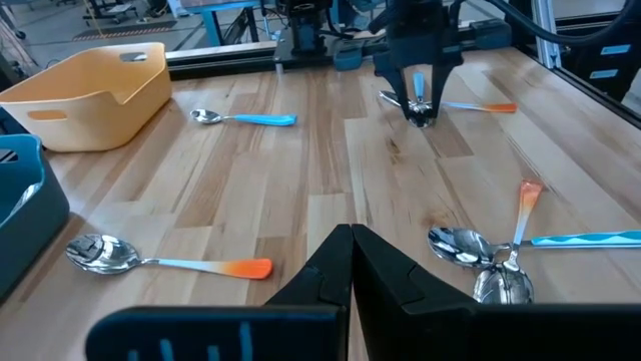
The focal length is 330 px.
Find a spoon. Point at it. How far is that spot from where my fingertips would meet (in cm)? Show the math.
Where the fingertips would meet: at (352, 240), depth ≈ 11.0 cm
Spoon: at (101, 254), depth ≈ 25.9 cm
Ahead = object depth - fingertip depth = 25.9 - 11.0 = 14.9 cm
Right of the fingertips ≈ -18.8 cm
Down from the fingertips ≈ 3.8 cm
Straight-line distance = √(ahead² + right² + down²) = √(14.9² + (-18.8)² + 3.8²) = 24.3 cm
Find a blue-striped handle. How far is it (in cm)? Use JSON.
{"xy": [611, 240], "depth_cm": 24.2}
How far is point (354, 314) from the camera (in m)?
0.22
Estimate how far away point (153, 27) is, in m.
4.15
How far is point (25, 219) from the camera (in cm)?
26.8
